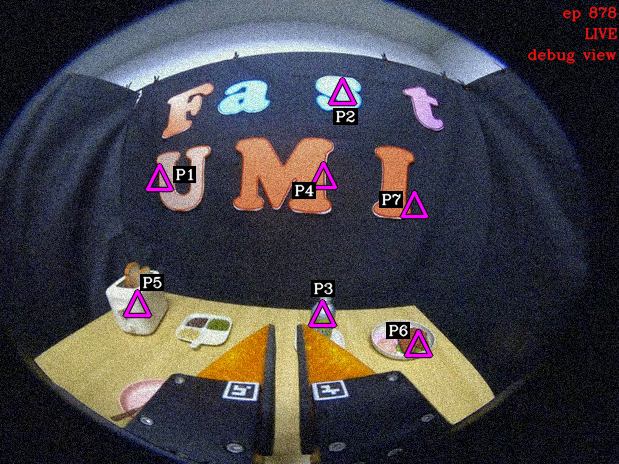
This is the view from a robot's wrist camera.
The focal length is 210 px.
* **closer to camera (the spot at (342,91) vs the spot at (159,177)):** spot at (342,91)
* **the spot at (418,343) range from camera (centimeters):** 45.3
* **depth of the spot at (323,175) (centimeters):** 69.9
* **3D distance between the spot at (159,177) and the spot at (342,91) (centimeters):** 86.2
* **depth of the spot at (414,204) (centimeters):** 70.9
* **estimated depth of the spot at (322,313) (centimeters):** 46.1
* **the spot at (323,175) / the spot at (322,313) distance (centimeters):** 50.1
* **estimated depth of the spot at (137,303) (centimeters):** 38.8
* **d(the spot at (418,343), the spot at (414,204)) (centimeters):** 53.5
